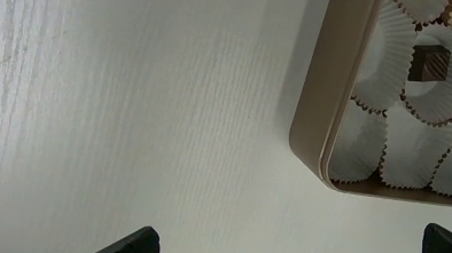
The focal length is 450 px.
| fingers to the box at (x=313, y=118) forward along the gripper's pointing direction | 0.14 m. |
